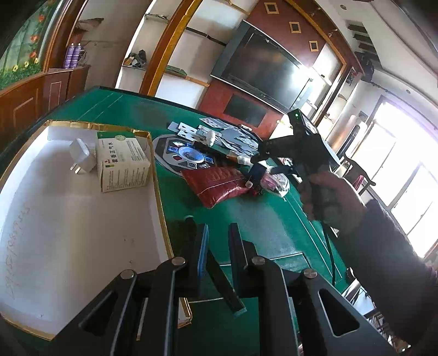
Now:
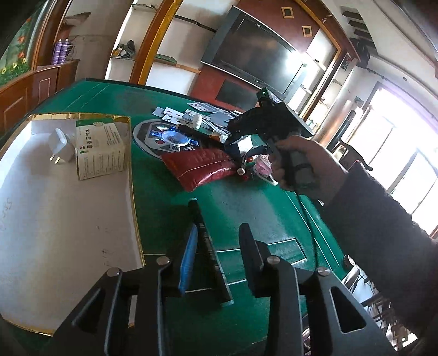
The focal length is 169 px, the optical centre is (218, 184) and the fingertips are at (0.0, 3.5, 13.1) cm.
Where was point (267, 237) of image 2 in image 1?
[277, 250]
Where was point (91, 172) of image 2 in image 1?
[115, 186]
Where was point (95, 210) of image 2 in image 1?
[120, 222]
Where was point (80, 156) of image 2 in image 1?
[106, 170]
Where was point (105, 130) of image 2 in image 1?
[128, 145]
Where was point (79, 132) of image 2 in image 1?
[102, 145]
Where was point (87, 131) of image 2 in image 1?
[110, 144]
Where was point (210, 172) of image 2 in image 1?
[227, 190]
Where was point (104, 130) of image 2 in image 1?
[127, 145]
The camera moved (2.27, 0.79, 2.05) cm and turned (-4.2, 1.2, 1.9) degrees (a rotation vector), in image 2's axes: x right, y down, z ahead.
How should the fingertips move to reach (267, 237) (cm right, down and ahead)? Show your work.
In image 1: (277, 250)
Lens distortion: too large to triangulate
Depth ≈ 25.6 cm
Right of the camera ≈ 7.9 cm
Down from the camera ≈ 8.6 cm
Offset = (right, down, depth) - fingertips = (7.9, 8.6, 25.6) - (0.0, 3.5, 13.1) = (7.9, 5.1, 12.5) cm
Between the fingers? no
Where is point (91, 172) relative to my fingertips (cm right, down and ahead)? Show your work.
In image 1: (115, 186)
Lens distortion: too large to triangulate
Depth ≈ 18.0 cm
Right of the camera ≈ -17.1 cm
Down from the camera ≈ -1.5 cm
Offset = (right, down, depth) - fingertips = (-17.1, -1.5, 18.0) - (0.0, 3.5, 13.1) = (-17.1, -5.0, 4.9) cm
Between the fingers? no
